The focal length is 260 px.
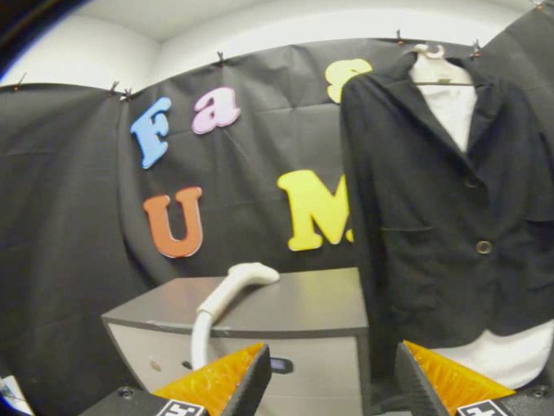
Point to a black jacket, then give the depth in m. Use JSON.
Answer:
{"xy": [463, 207], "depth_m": 0.347}

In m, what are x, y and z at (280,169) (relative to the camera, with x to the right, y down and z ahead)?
(0.007, -0.161, 0.948)

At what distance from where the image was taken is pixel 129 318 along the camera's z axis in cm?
42.2

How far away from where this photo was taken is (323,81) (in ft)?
3.045

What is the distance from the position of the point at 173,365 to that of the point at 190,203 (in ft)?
2.382

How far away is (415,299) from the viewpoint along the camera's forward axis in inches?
14.46

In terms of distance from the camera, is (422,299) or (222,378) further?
(422,299)

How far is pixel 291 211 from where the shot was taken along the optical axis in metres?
0.932

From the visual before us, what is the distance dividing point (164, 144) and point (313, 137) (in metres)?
0.631

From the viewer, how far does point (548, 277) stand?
25.9 centimetres

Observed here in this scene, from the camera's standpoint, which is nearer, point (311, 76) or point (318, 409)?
point (318, 409)

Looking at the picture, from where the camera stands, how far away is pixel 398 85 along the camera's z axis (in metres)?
0.403

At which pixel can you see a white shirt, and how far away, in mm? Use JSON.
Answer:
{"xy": [512, 354], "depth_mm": 265}

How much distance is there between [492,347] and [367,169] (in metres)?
0.460

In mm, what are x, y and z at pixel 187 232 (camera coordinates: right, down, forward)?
(-361, 97, 1013)

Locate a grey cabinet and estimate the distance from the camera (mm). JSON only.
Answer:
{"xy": [300, 314], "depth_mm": 383}

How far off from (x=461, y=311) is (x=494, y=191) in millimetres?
246

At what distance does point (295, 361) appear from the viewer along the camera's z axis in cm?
32.8

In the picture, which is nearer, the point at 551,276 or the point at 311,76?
the point at 551,276

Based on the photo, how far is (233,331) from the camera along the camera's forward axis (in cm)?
35.0
